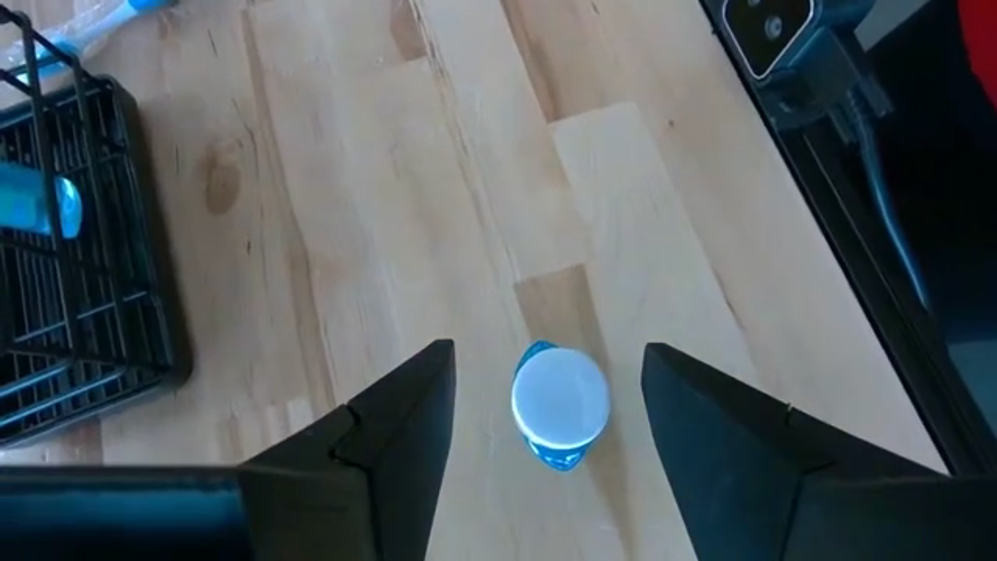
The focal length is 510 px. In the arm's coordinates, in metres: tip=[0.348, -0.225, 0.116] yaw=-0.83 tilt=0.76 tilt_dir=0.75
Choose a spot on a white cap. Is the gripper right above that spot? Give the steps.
White cap: pixel (563, 401)
Where the gripper would land: (546, 378)
Gap right in the picture ≈ 0.004 m
Gap up in the picture ≈ -0.005 m
Picture right, in the arm's axes = (cos(yaw), sin(yaw)) = (cos(-0.83), sin(-0.83)) = (0.675, -0.738)
Picture up, in the arm's axes = (-sin(yaw), cos(yaw)) = (0.738, 0.675)
Move = gap right * picture right + gap up * picture up = 0.004 * (0.675, -0.738) + (-0.005) * (0.738, 0.675) = (-0.001, -0.006) m
Goal = tip + move = (0.348, -0.225) + (-0.001, -0.006) = (0.347, -0.231) m
Distance to move = sqrt((-0.001)^2 + (-0.006)^2) = 0.006 m
Lined up (within 0.02 m)? 0.006 < 0.02, so yes
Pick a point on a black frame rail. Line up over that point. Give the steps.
Black frame rail: pixel (837, 173)
Where the gripper would land: (546, 378)
Gap right in the picture ≈ 0.137 m
Gap up in the picture ≈ 0.105 m
Picture right, in the arm's axes = (cos(yaw), sin(yaw)) = (cos(-0.83), sin(-0.83)) = (0.675, -0.738)
Picture up, in the arm's axes = (-sin(yaw), cos(yaw)) = (0.738, 0.675)
Move = gap right * picture right + gap up * picture up = 0.137 * (0.675, -0.738) + 0.105 * (0.738, 0.675) = (0.170, -0.030) m
Goal = tip + move = (0.348, -0.225) + (0.170, -0.030) = (0.518, -0.255) m
Distance to move = sqrt(0.170^2 + (-0.030)^2) = 0.173 m
Lined up to begin with (within 0.02 m)? 0.173 >= 0.02, so no
